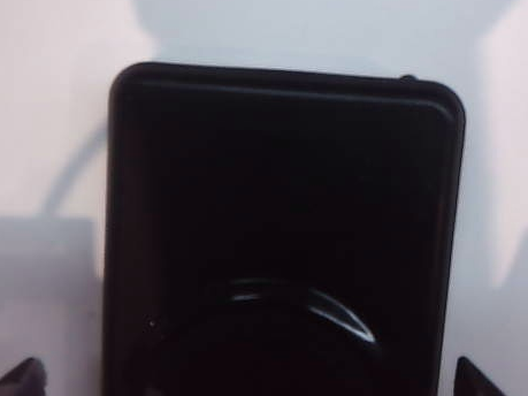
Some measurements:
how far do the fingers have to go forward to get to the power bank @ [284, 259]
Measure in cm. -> Around 1.4 centimeters.
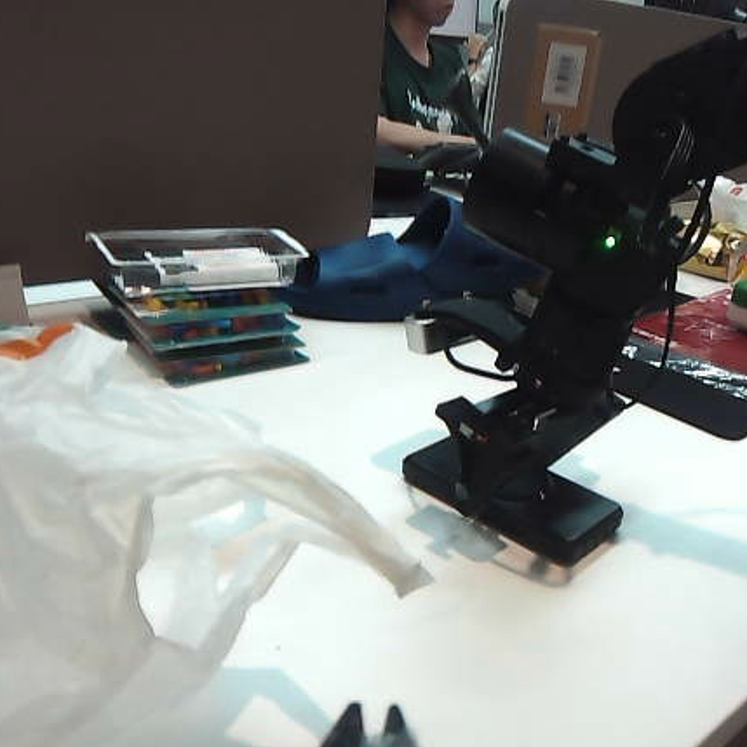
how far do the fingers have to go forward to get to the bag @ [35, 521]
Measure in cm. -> Around 14.1 centimeters.
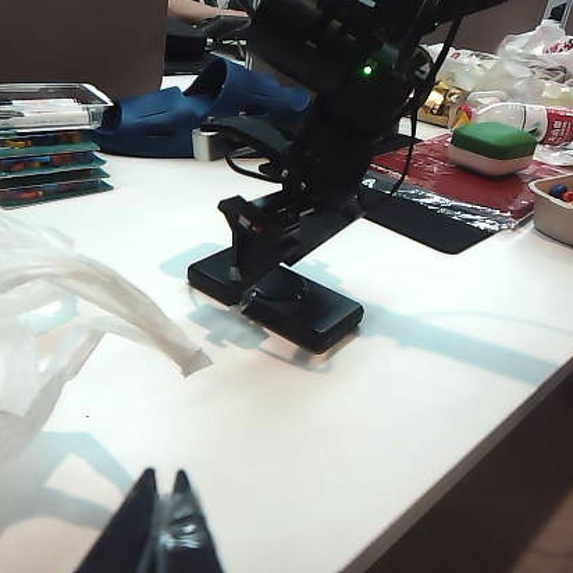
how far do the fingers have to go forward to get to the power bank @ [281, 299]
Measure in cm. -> Around 35.3 centimeters.
